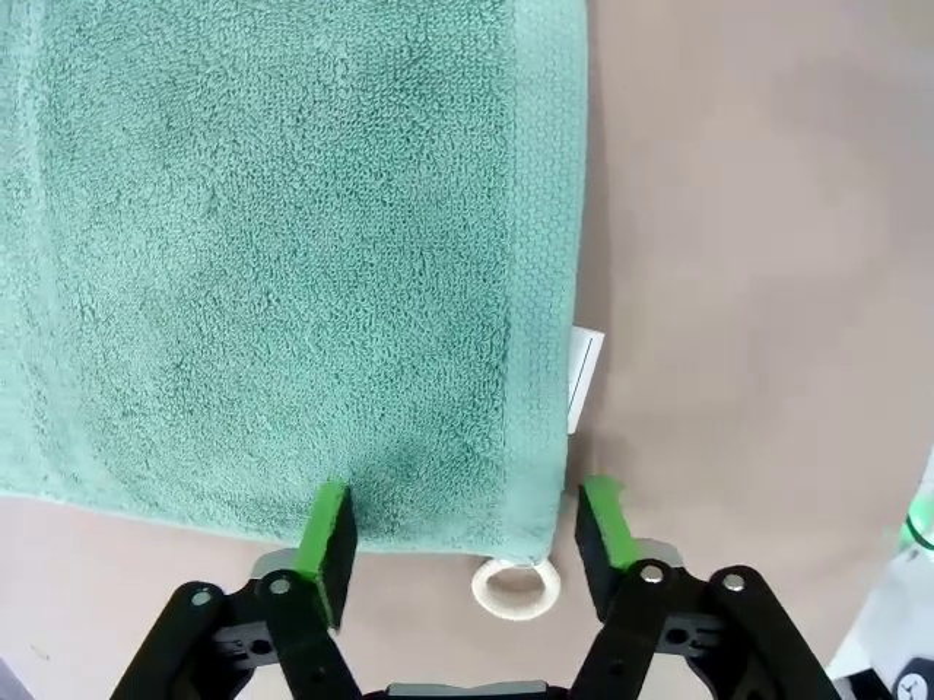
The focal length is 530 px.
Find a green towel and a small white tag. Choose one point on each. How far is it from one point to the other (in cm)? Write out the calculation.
Green towel: at (289, 222), depth ≈ 13.3 cm
Small white tag: at (585, 341), depth ≈ 14.0 cm
Offset in the image plane ≈ 8.5 cm
Depth offset = 14.0 - 13.3 = 0.7 cm
Straight-line distance = √(offset in the image plane² + depth offset²) = √(8.5² + 0.7²) = 8.5 cm
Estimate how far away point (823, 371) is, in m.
0.138
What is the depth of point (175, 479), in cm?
16.7
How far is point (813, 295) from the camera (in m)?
0.130
